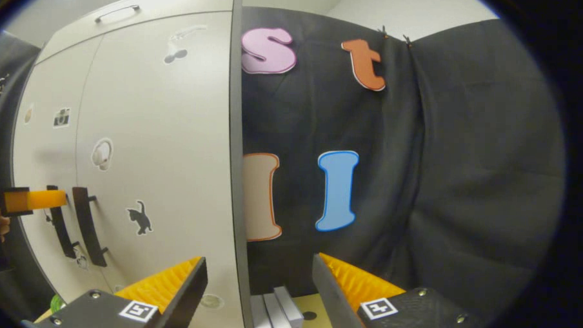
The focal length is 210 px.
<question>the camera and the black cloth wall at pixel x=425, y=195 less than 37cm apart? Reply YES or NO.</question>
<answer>NO</answer>
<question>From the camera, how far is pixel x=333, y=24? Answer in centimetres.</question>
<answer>It's 66cm away.</answer>
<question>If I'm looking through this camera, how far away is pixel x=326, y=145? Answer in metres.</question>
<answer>Estimated at 0.67m.</answer>
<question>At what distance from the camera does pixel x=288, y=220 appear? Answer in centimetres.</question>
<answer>I'd estimate 66cm.</answer>
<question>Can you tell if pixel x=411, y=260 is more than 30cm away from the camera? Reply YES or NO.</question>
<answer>YES</answer>
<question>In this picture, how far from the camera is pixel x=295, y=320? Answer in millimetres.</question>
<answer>Pixel x=295, y=320 sits about 345mm away.</answer>
